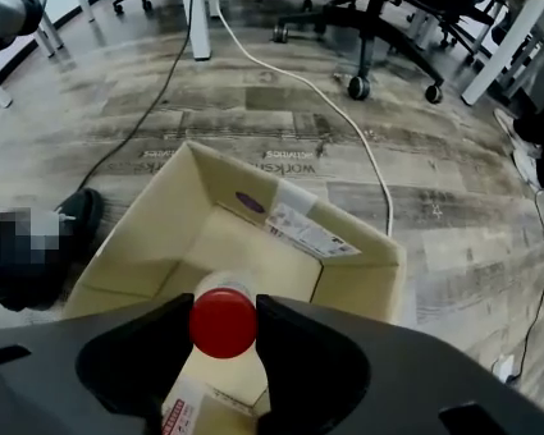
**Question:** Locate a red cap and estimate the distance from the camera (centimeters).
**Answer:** (223, 323), 8.6 centimetres

